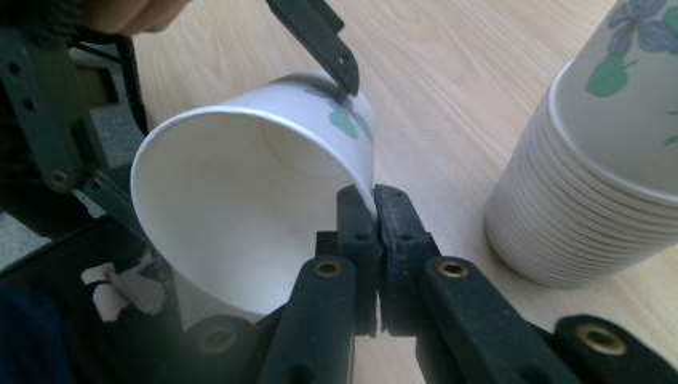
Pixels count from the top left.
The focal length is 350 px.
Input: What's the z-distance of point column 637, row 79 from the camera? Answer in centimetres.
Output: 9.1 cm.
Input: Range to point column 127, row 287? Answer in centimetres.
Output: 28.8 cm.
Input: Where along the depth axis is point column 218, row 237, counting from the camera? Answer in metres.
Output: 0.122 m.
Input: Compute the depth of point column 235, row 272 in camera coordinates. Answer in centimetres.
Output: 12.3 cm.
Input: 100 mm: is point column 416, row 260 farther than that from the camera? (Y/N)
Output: N.
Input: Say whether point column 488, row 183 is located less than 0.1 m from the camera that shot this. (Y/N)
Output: N.
